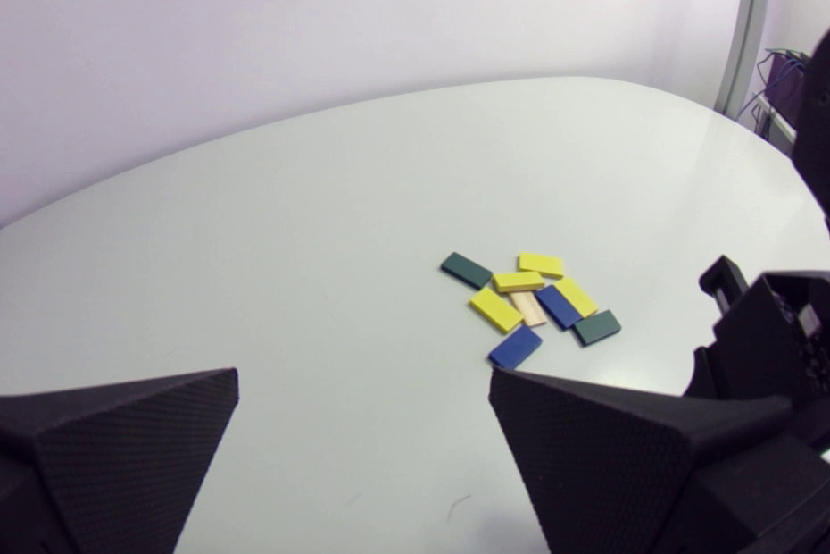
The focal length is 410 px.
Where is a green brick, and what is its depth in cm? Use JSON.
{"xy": [460, 265], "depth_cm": 34.4}
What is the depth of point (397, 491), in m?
0.227
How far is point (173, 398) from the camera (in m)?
0.074
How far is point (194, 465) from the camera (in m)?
0.081
